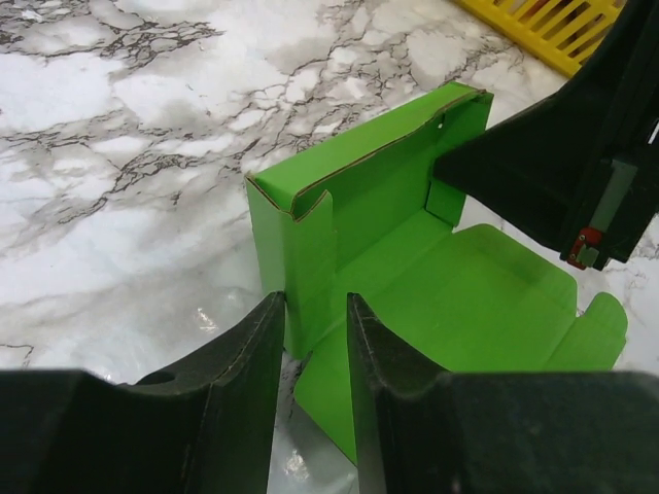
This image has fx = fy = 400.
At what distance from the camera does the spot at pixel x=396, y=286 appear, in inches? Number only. 8.1
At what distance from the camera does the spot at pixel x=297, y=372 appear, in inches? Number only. 7.3
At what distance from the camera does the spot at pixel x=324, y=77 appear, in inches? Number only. 10.1
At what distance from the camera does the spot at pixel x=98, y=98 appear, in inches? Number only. 7.5
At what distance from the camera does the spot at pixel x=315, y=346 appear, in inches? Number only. 7.3
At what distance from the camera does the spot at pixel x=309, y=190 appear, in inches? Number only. 5.2
